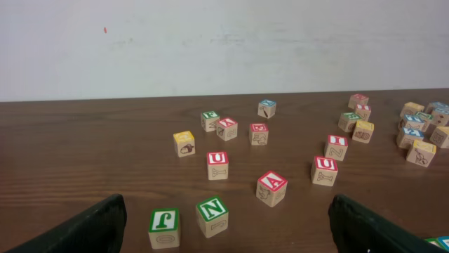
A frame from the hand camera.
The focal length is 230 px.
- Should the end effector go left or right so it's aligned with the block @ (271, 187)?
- Right.
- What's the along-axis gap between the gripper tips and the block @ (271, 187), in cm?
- About 16.0 cm.
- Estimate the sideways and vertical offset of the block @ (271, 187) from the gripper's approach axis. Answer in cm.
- 5.9 cm right, 12.9 cm down.
